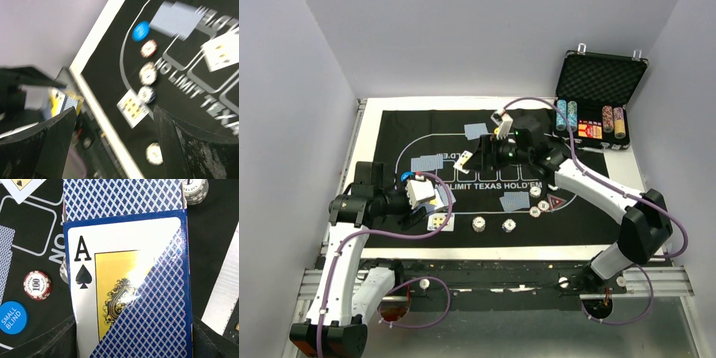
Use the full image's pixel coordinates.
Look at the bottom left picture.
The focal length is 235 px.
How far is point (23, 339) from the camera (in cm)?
35.7
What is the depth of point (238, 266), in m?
0.312
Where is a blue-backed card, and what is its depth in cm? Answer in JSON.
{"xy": [124, 181], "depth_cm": 11.9}
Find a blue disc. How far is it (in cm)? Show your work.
Pixel: (12, 317)
Opposite edges: (12, 301), (12, 334)
Size in the image = 334 - 301 = 33 px
True size ≈ 5.0 cm
Depth = focal length · true size / size in the image = 235 · 5.0 / 33 = 35.6 cm
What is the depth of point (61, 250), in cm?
34.5
